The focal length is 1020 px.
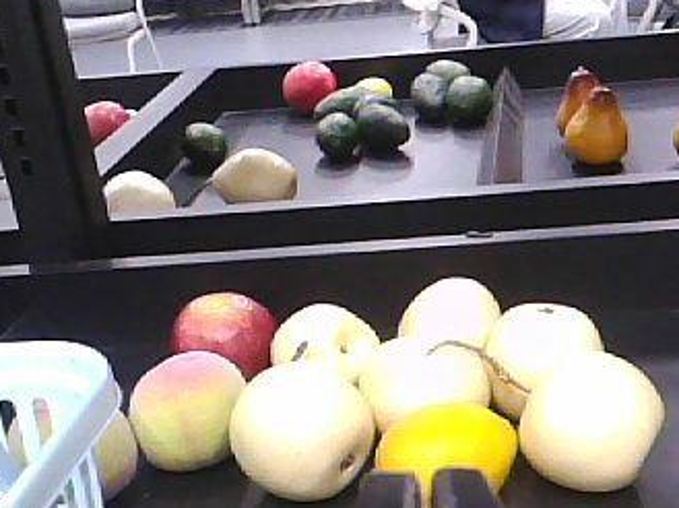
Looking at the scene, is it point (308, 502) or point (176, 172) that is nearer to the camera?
point (308, 502)

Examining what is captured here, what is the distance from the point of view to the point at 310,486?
0.600m

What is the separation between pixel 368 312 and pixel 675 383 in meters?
0.257

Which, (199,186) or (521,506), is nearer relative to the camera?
(521,506)

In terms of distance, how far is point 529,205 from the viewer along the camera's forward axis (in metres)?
0.903

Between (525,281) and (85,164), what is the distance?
0.394 metres

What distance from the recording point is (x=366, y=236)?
0.927 meters

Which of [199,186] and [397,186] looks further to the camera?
[199,186]

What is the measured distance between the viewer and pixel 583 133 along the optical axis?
1.153 metres

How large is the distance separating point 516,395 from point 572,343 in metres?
0.050

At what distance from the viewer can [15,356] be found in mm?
504

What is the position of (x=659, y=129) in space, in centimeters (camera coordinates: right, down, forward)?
(40.7, -15.9, 128.5)

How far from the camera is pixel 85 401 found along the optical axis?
444 mm

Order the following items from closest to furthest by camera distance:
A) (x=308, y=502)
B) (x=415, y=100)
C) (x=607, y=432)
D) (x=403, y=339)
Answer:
(x=607, y=432), (x=308, y=502), (x=403, y=339), (x=415, y=100)

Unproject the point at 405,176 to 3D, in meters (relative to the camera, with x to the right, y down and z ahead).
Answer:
(0.079, -0.092, 1.226)

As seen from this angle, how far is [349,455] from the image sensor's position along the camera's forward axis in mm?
607

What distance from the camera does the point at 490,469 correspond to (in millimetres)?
569

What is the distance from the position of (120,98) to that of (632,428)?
4.077 ft

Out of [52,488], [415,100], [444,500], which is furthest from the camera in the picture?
[415,100]

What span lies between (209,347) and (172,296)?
0.135 meters

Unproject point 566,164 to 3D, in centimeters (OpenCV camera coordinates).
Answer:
(26.7, -10.6, 119.3)

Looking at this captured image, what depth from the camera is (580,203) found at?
89.7 cm

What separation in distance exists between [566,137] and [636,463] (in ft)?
2.199
